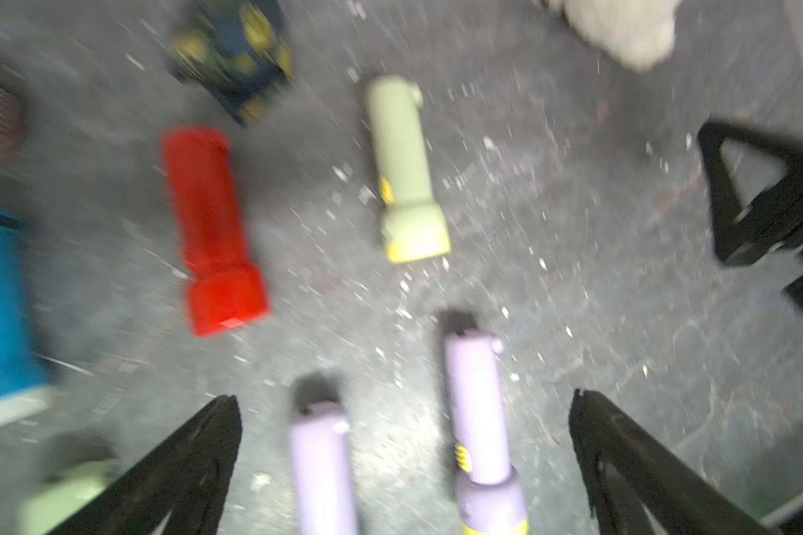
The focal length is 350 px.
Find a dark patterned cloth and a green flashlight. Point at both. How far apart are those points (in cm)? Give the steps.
Dark patterned cloth: pixel (233, 33), depth ≈ 21.8 cm
Green flashlight: pixel (405, 166), depth ≈ 23.0 cm
Offset across the image ≈ 13.3 cm
Depth offset = 23.0 − 21.8 = 1.2 cm
Straight-line distance = √(offset across the image² + depth offset²) = √(13.3² + 1.2²) = 13.4 cm
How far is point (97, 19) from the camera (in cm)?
23.2
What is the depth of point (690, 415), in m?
0.298
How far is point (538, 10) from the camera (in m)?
0.302
